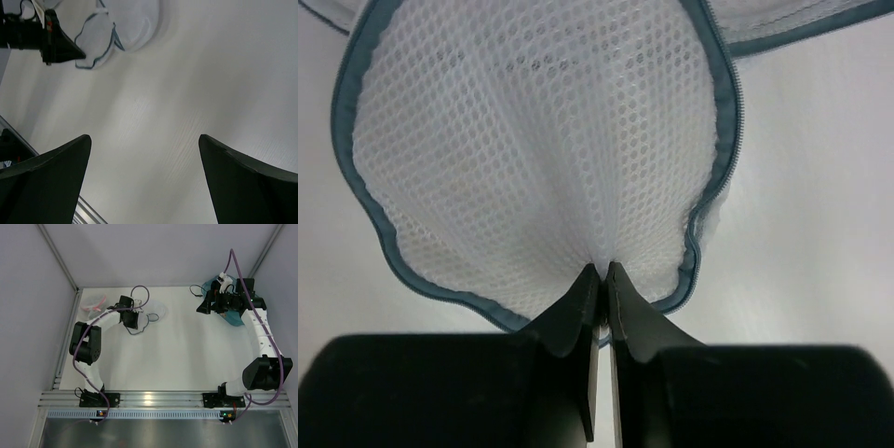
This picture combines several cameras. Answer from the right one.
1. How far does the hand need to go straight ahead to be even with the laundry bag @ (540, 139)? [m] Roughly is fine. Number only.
0.04
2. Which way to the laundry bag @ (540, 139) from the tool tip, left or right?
left
